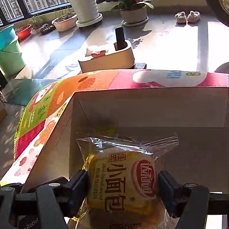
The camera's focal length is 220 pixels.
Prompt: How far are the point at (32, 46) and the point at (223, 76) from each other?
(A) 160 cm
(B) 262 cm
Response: (B)

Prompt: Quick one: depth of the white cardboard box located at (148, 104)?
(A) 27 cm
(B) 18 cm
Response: (A)

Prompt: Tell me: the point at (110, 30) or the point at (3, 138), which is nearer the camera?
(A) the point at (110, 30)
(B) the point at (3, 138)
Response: (B)

